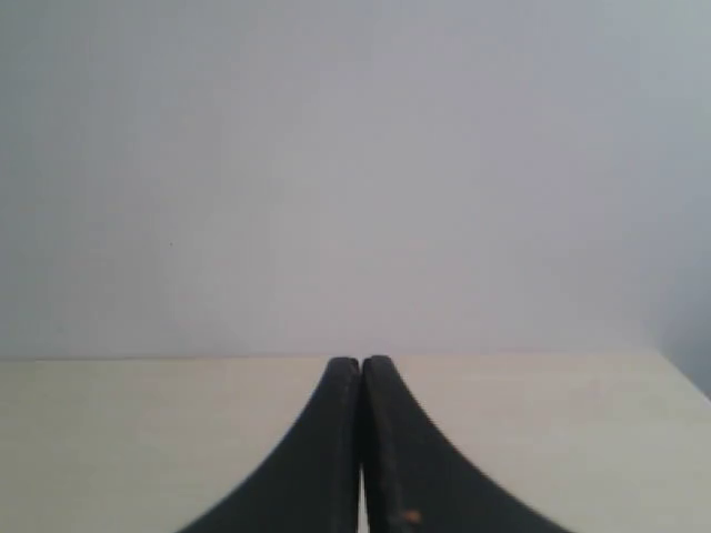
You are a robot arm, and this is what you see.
is the spot at 492,99 closer than 32 centimeters to the camera
Reply YES or NO.
Answer:
NO
For this image, is the camera closer to the spot at 49,81 or not, when compared with the spot at 698,488? Reply YES or NO.
Answer:
NO
Based on this photo, what's the distance between the spot at 49,81 and the spot at 492,99?
Answer:
Estimated: 48 centimeters.
Estimate how far from the lens the spot at 621,370 is.
Answer:
It's 70 centimeters away.
Quick one: the spot at 407,113 nearer the lens than the spot at 348,350? Reply YES or NO.
Answer:
YES
Need depth of the spot at 72,374 from the camera.
Answer:
Approximately 68 centimeters.
